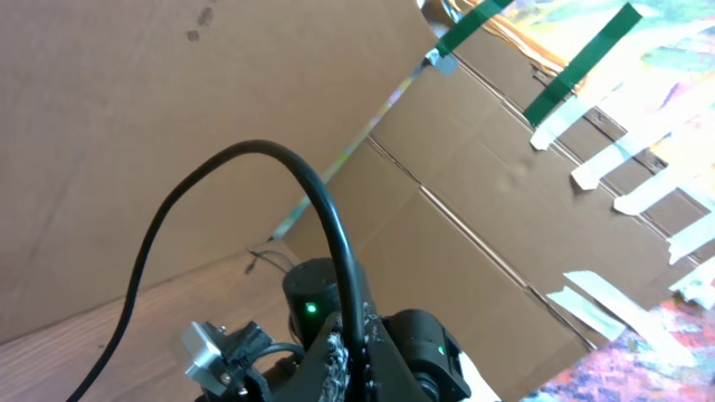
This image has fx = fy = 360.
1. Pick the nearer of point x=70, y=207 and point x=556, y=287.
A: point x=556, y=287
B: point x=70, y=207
B
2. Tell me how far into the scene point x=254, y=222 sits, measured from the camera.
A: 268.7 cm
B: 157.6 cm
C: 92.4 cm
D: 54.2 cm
C
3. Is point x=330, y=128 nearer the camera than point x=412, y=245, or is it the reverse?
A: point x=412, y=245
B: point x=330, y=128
B
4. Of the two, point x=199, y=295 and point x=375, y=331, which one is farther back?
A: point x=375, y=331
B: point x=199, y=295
B
